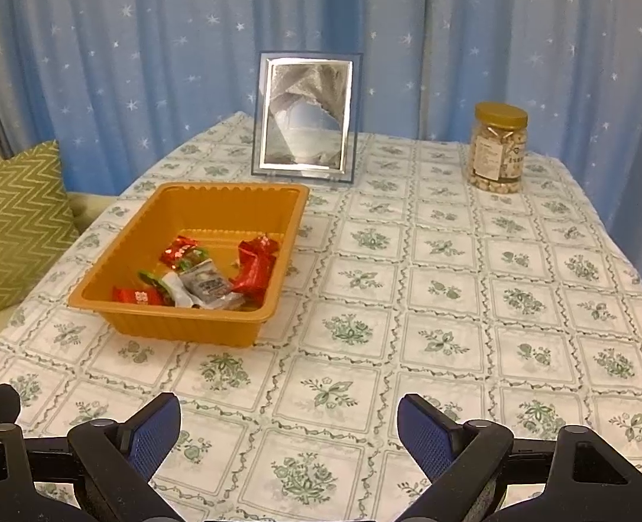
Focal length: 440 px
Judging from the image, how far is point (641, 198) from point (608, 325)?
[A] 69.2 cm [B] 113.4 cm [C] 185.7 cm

A

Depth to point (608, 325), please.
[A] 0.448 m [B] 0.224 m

A

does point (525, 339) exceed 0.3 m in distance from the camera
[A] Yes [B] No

A

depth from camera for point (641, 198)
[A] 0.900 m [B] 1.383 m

A

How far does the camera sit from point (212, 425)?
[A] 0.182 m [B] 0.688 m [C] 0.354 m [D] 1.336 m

C

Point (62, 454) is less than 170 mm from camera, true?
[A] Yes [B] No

A

